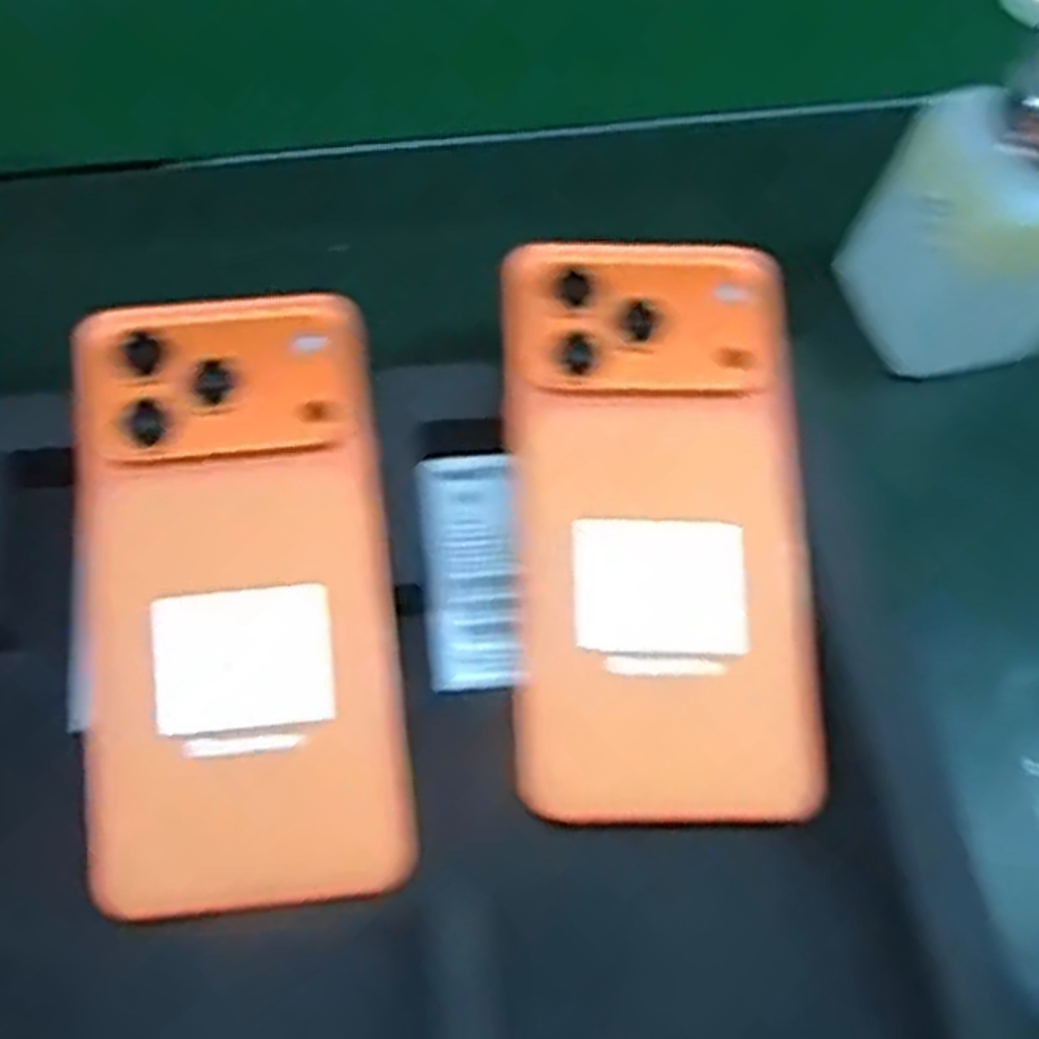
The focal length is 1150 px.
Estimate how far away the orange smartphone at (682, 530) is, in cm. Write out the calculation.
Edge pixels: (651, 245), (674, 823)
Real span across the view ≈ 15.9 cm
Span in pixels = sqrt((674 - 651)^2 + (823 - 245)^2) = 578 px
Depth = focal length * real span / span in pixels = 1150 * 15.9 / 578 = 31.6 cm
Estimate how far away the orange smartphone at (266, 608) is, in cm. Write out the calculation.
Edge pixels: (203, 301), (250, 911)
Real span across the view ≈ 16.2 cm
Span in pixels = sqrt((250 - 203)^2 + (911 - 301)^2) = 612 px
Depth = focal length * real span / span in pixels = 1150 * 16.2 / 612 = 30.4 cm
